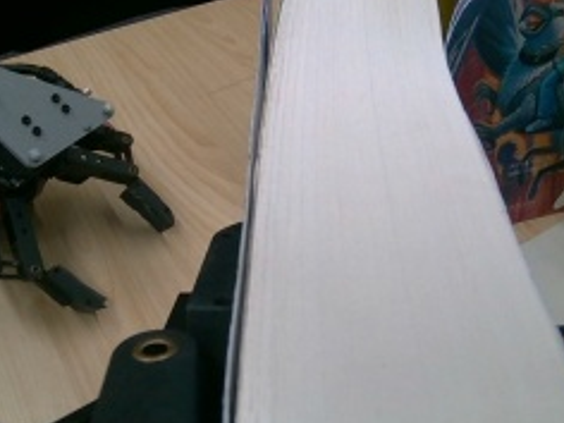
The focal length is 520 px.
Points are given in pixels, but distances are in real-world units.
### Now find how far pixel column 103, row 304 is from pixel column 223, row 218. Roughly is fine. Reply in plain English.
Straight line: 110 millimetres.

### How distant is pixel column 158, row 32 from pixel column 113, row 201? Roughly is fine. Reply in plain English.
I'd say 242 millimetres.

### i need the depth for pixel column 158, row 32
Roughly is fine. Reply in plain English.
Roughly 558 millimetres from the viewpoint.

